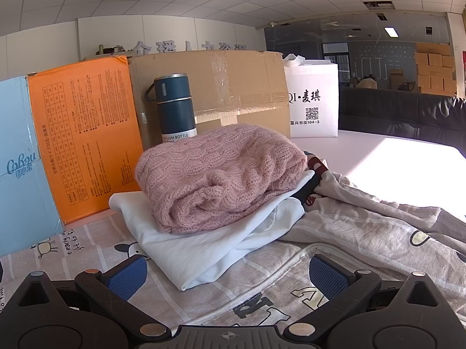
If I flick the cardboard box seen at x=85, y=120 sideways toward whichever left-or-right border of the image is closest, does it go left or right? left
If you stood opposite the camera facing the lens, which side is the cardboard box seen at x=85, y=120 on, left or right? right
